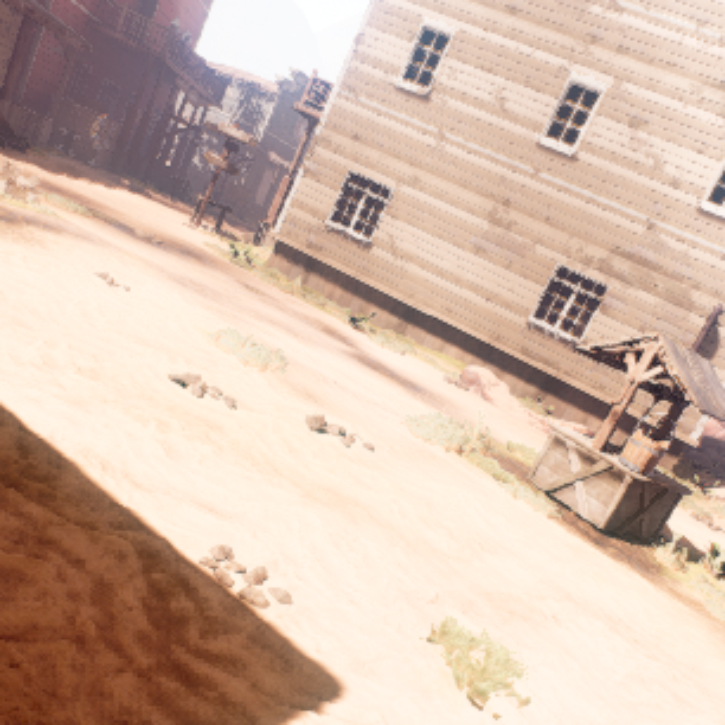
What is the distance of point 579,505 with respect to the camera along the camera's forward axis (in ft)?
30.1

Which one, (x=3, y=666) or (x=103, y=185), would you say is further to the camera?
(x=103, y=185)

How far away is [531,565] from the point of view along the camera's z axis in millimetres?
6278

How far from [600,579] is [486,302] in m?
13.1

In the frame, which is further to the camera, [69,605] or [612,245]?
[612,245]

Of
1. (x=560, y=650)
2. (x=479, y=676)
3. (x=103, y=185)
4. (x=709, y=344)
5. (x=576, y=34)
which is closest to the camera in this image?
(x=479, y=676)

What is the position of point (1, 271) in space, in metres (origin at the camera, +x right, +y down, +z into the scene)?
(-3.68, -0.89, 7.80)

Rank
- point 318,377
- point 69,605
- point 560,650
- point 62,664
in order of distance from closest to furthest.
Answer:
point 62,664, point 69,605, point 560,650, point 318,377

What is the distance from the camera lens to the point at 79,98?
103 ft

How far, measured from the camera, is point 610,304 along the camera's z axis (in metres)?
18.2

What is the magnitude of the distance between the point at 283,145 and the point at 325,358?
128ft

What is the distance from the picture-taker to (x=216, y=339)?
29.6ft

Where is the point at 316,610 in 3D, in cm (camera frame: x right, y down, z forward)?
(-24, 131, 384)

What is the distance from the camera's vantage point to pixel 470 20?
1959cm

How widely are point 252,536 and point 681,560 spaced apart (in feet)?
21.5

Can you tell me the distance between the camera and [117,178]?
95.4 feet

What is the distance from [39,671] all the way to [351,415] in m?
6.00

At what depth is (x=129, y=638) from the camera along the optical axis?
2.94 meters

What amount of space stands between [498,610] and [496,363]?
14589mm

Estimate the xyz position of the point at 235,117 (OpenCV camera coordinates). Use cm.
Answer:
(-773, -1455, 4781)

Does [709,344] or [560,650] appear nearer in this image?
[560,650]

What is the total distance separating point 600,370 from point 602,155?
16.4 ft

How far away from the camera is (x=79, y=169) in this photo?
25193 mm
